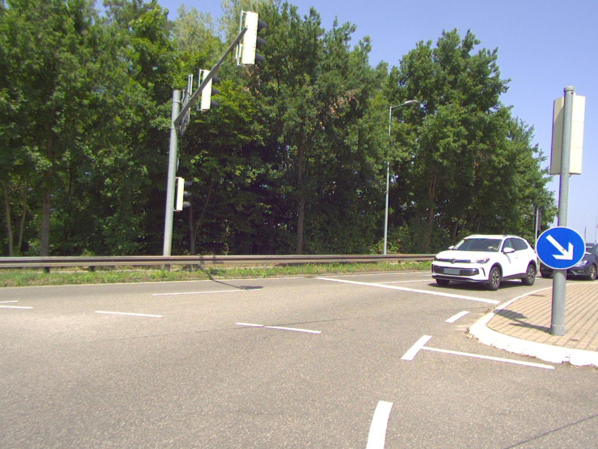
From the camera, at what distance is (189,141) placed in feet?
70.2

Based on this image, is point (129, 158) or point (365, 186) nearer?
point (129, 158)

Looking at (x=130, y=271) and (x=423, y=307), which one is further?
(x=130, y=271)

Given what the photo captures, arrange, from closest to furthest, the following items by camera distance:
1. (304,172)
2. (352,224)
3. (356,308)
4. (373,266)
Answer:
1. (356,308)
2. (373,266)
3. (304,172)
4. (352,224)

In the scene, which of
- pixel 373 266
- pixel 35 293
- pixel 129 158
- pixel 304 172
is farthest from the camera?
pixel 304 172

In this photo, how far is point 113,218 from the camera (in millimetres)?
17544

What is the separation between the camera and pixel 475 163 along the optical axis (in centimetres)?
3199

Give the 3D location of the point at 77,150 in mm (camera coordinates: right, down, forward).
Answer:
(-8293, -2673, 15425)

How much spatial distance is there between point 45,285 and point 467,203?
33458 mm

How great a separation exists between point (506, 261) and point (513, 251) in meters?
0.71

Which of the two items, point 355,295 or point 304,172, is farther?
point 304,172

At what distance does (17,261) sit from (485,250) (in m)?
14.3

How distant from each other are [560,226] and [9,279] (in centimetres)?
1346

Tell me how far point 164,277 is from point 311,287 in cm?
536

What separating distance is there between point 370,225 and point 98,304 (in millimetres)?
20454

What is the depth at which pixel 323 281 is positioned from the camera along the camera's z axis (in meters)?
13.6

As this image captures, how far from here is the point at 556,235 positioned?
21.4 feet

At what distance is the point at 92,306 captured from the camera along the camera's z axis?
8062 millimetres

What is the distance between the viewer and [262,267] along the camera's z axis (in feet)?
54.3

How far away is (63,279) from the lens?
12486 millimetres

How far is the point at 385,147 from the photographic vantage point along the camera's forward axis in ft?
69.1

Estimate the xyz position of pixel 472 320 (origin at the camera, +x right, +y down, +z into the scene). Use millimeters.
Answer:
(3005, 1603, 7702)

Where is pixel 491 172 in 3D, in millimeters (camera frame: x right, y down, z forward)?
(12178, -3133, 28362)
